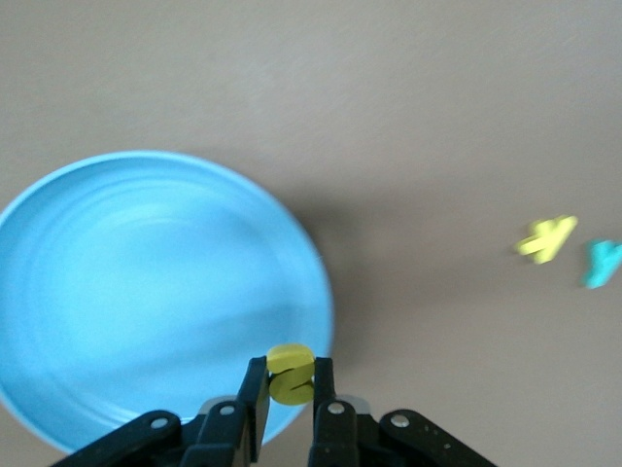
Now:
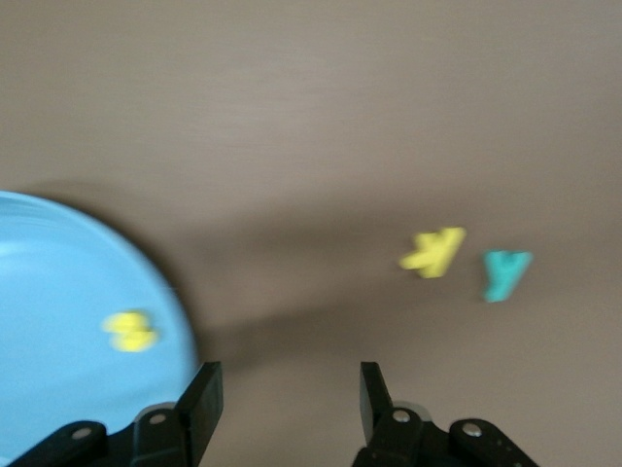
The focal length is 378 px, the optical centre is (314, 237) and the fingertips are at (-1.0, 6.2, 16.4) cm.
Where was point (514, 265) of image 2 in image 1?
[615, 255]
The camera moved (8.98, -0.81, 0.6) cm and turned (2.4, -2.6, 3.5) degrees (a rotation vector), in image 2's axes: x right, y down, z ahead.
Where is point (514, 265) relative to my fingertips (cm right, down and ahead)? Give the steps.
Match in image 1: (615, 255)
Lens distortion: small
Without the rotation = (615, 255) rotated by (-2.4, 2.6, -3.5) degrees = (646, 252)
Shift in x = 646 - 514 = 132 px
Pixels from centre = 646 - 314 = 332 px
Depth = (focal length · move right - pixels from centre · move ahead) / shift = (378 · 8.98 - 332 · 0.6) / 132 = (3394.44 - 199.2) / 132 = 3195.24 / 132 = 24.2 cm
Right of the camera = (x - centre x) · depth / focal length = (514 - 314) · 24.2 / 378 = 12.8 cm
Down from the camera = (y - centre y) · depth / focal length = (265 - 237) · 24.2 / 378 = 1.8 cm
Offset = (right, down, depth) - fingertips = (12.8, 1.8, 24.2) - (-1.0, 6.2, 16.4) = (13.8, -4.4, 7.8) cm
Between the fingers? no
